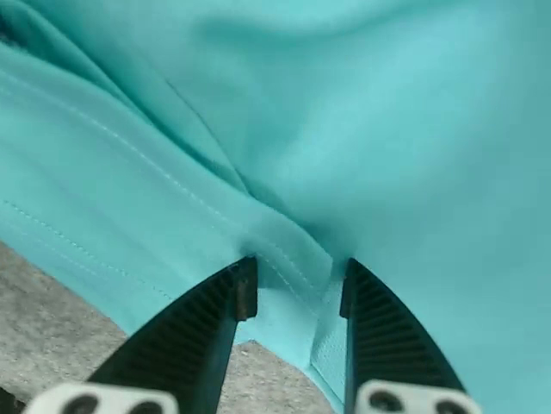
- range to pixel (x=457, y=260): 0.126 m
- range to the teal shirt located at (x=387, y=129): 0.103 m
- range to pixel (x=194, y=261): 0.132 m
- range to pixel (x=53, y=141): 0.109 m
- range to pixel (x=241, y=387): 0.188 m
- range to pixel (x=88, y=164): 0.113 m
